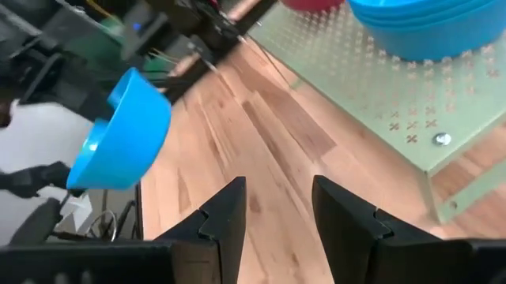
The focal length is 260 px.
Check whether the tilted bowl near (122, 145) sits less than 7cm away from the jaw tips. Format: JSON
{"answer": false}
